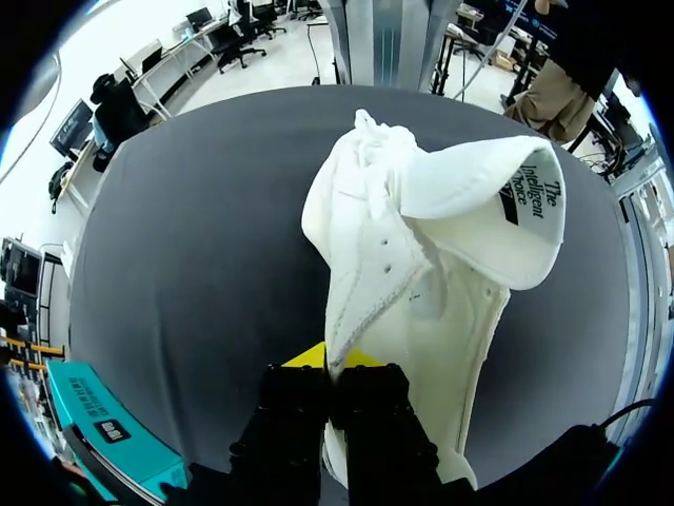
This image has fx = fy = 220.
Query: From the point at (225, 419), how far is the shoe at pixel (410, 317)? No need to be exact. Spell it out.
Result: twenty-three centimetres
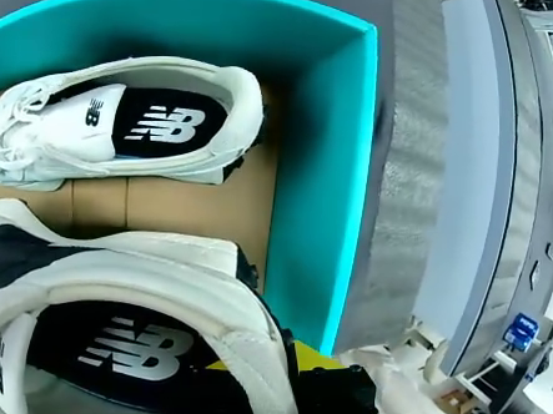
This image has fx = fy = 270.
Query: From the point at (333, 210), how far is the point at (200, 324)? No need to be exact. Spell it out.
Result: ten centimetres
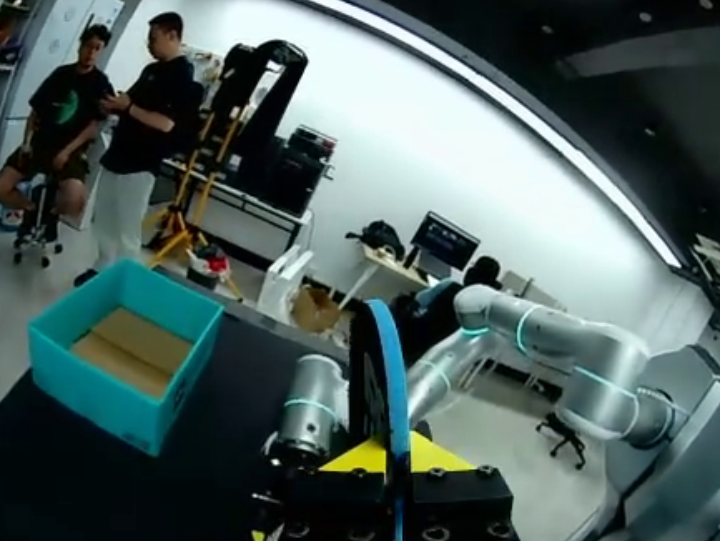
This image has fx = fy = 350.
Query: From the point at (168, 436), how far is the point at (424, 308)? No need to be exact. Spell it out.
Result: two hundred twenty-four centimetres
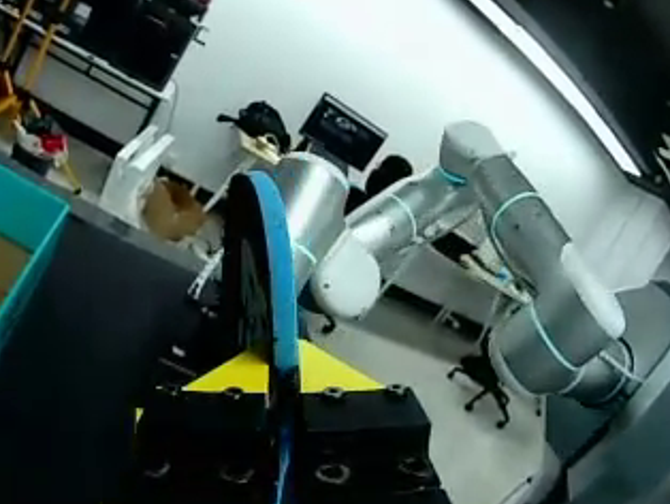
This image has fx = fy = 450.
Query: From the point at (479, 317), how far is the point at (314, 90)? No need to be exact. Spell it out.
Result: two hundred ninety-seven centimetres
